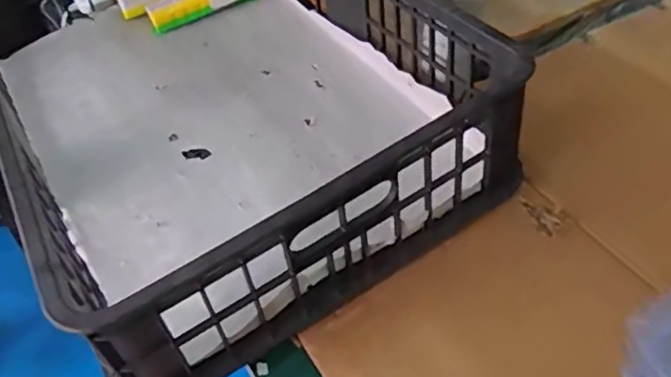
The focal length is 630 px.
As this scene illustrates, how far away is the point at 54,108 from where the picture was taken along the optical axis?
28.59 inches

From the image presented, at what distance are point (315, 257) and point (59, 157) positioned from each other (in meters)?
0.358

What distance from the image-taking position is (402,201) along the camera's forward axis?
1.640ft

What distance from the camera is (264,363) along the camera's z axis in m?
0.507

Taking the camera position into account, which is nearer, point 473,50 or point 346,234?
point 346,234

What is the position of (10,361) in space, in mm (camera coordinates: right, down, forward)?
(-682, 361, 1350)

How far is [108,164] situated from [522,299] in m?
0.428

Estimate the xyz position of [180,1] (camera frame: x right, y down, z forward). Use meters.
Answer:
(-0.207, -0.250, 0.822)

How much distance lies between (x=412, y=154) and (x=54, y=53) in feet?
1.858

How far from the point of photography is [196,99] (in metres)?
0.734

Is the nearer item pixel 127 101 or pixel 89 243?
pixel 89 243

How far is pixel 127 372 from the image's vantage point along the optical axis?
44.0 centimetres

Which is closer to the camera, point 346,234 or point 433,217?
point 346,234

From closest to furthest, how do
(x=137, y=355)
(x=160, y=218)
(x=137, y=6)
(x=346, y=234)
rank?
(x=137, y=355) → (x=346, y=234) → (x=160, y=218) → (x=137, y=6)

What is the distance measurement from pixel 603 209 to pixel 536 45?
26.4 cm

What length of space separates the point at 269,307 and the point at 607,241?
29.1 centimetres

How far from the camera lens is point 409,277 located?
0.542 metres

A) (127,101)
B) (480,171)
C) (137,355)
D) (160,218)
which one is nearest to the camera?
(137,355)

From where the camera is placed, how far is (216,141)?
0.671 meters

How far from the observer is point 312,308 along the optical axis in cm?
51.5

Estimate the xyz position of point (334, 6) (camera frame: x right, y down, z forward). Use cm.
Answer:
(-0.1, -22.0, 75.0)

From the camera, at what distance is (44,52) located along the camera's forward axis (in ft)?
2.656

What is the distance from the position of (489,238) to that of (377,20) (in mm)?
271
